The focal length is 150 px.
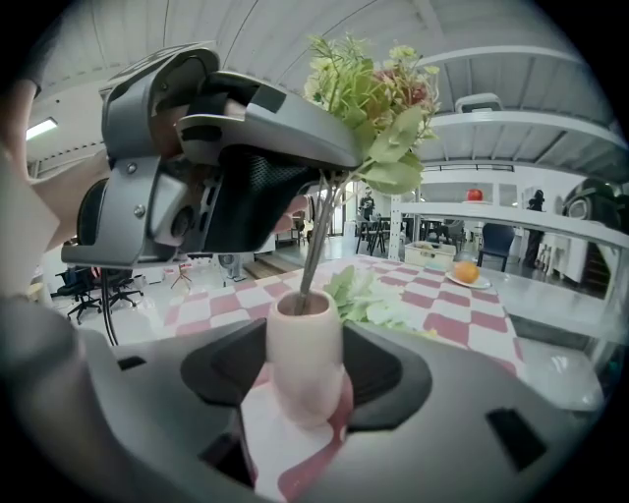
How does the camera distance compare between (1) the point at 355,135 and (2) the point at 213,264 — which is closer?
(1) the point at 355,135

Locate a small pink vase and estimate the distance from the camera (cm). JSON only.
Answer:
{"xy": [305, 359], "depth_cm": 6.7}

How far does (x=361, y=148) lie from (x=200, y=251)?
156 millimetres

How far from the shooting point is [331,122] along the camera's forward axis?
88mm

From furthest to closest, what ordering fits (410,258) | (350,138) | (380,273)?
1. (410,258)
2. (380,273)
3. (350,138)

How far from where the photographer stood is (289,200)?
0.381 ft

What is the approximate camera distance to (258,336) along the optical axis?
0.238 ft

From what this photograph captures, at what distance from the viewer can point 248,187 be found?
0.109 meters

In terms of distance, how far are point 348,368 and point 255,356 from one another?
53mm

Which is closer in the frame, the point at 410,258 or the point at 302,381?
the point at 302,381

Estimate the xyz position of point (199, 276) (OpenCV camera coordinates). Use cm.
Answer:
(-209.7, 50.1, 246.1)

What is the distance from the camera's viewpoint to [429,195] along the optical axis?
4.470 meters

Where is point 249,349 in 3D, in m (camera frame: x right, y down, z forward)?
(-0.030, 0.050, 0.064)

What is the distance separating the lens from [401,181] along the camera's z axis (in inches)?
4.09

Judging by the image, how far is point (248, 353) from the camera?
0.206ft

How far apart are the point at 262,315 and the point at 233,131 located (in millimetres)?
281

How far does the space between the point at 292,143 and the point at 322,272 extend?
447mm

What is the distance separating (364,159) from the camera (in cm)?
10.7
